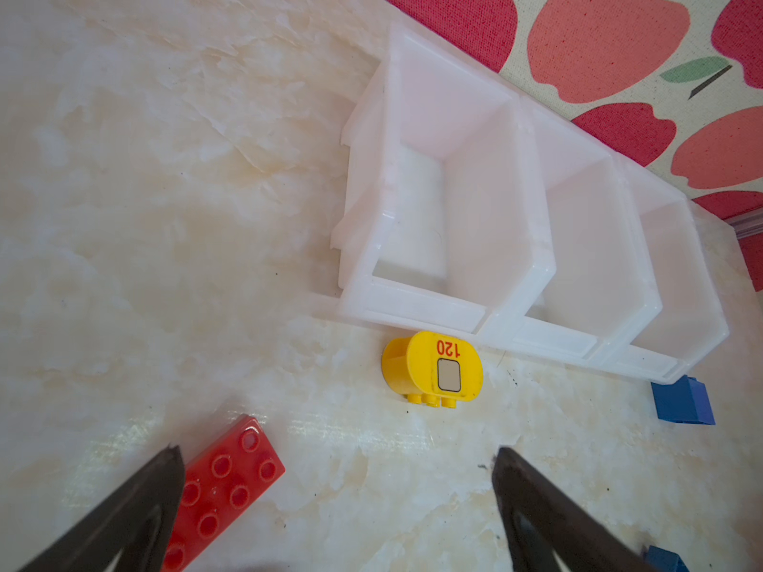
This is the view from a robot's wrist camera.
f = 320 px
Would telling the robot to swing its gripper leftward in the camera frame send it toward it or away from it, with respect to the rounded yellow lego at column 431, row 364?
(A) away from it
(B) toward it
A
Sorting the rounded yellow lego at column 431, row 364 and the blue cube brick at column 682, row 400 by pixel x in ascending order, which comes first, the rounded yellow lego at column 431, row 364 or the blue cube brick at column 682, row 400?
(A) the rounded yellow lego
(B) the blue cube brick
A
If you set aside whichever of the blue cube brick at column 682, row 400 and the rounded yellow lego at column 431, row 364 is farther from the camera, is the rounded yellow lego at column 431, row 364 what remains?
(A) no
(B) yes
B
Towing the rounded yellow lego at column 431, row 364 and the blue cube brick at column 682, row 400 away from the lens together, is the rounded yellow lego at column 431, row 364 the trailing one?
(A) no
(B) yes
B
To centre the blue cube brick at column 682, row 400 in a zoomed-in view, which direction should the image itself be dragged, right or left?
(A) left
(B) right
A
